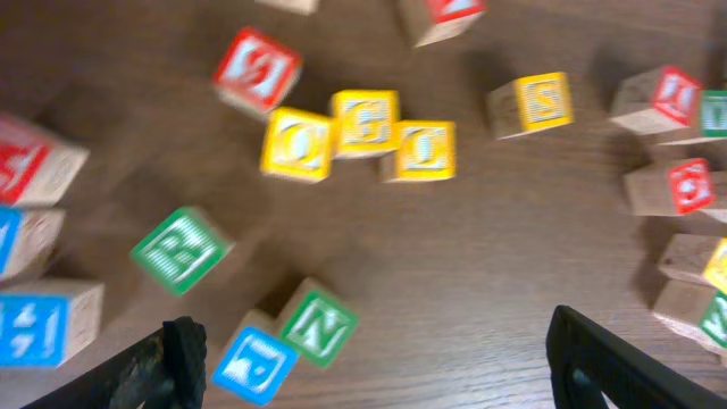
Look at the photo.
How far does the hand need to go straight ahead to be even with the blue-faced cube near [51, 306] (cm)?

~5.1 cm.

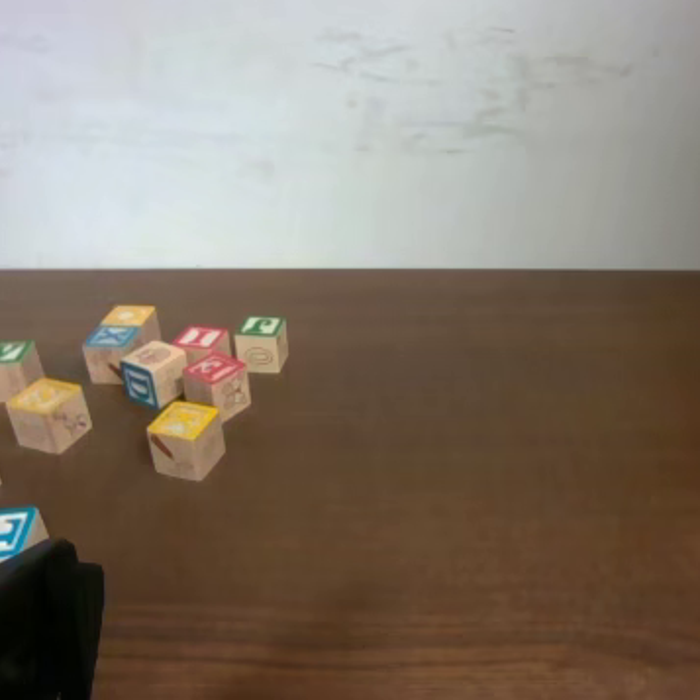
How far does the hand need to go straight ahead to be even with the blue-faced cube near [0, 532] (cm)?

~15.0 cm.

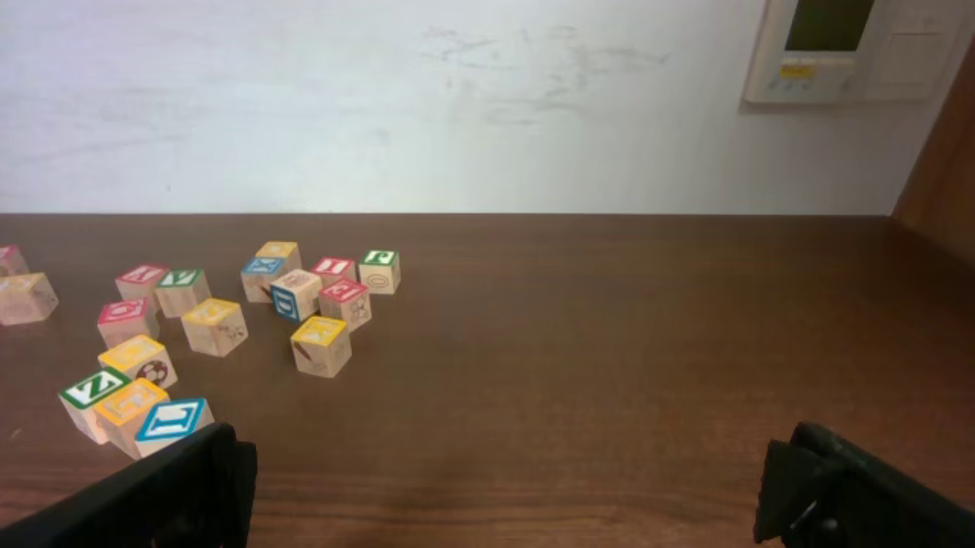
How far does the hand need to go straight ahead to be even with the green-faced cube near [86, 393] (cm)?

~16.7 cm.

